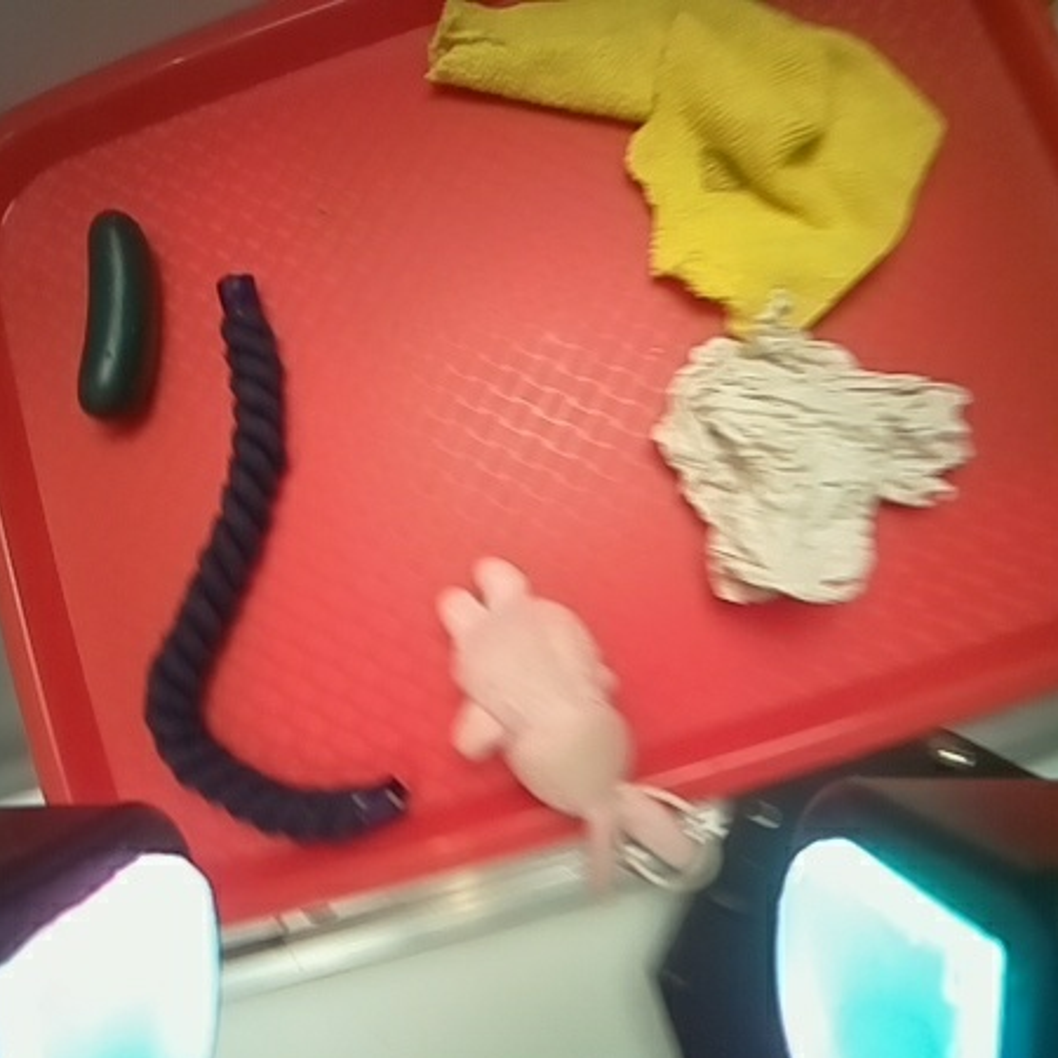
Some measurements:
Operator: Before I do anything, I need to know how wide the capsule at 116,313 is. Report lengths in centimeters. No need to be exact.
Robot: About 2 cm
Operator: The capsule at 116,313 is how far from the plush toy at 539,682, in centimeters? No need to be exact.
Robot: About 20 cm
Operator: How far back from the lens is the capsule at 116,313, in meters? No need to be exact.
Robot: About 0.27 m
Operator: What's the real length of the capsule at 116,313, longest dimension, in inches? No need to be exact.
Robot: About 3 in
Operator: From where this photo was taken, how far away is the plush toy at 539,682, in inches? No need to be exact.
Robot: About 10 in
